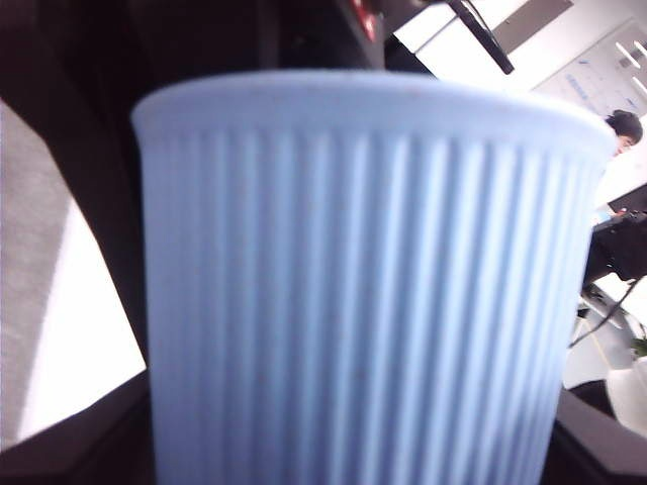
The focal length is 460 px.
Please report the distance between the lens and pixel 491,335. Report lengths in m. 0.062
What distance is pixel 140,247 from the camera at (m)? 0.089
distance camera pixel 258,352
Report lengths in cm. 6.1
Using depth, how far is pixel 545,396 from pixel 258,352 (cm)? 4.5
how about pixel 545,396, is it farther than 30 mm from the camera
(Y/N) Y
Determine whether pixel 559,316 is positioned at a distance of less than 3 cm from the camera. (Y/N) N
